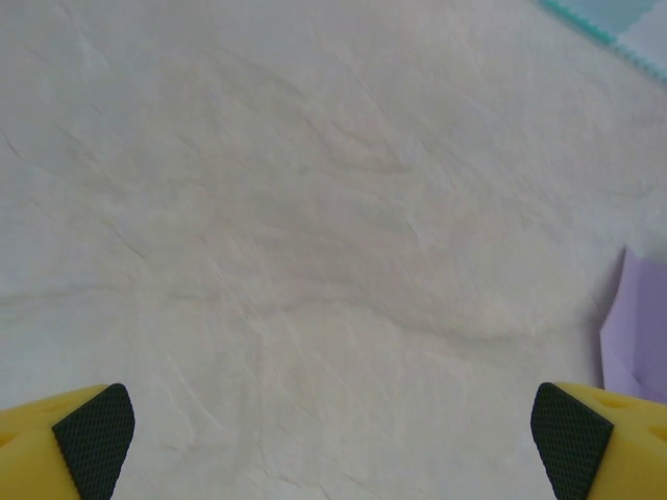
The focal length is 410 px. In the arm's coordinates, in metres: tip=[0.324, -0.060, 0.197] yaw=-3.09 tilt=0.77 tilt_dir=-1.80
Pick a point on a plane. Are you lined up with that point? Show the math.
Plane: at (641, 333)
Going straight down, the gripper lands at: (258, 383)
Gap right in the image: about 0.306 m
Gap up in the image: about 0.032 m
Image right, in the arm's axes = (cos(yaw), sin(yaw)) = (cos(-3.09), sin(-3.09)) = (-0.999, -0.052)
Image up, in the arm's axes = (-sin(yaw), cos(yaw)) = (0.052, -0.999)
Move = gap right * image right + gap up * image up = 0.306 * (-0.999, -0.052) + 0.032 * (0.052, -0.999) = (-0.304, -0.048) m
Goal = tip + move = (0.324, -0.060) + (-0.304, -0.048) = (0.020, -0.108) m
Distance to move = sqrt((-0.304)^2 + (-0.048)^2) = 0.308 m
Lined up (within 0.02 m)? 0.308 >= 0.02, so no
